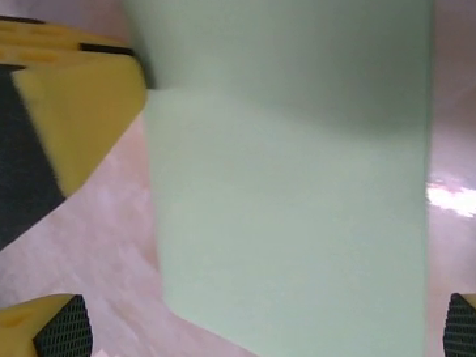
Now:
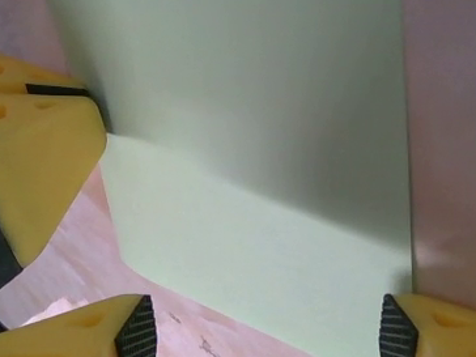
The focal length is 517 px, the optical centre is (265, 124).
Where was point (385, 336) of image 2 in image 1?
on the gripper
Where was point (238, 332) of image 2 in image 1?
out of view
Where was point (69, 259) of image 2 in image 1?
[125, 316]
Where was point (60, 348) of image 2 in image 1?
on the gripper
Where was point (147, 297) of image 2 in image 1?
on the gripper
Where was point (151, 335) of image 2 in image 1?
on the gripper
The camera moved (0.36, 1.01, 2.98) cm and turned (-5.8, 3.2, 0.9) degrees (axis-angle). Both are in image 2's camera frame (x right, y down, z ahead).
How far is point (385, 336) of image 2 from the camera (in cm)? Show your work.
Same point in image 1: it moves with the camera, so can't triangulate
Depth by eye ~ 9.3 cm
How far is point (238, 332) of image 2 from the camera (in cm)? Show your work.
Same point in image 1: out of view, so can't triangulate
Depth by eye ~ 13.8 cm
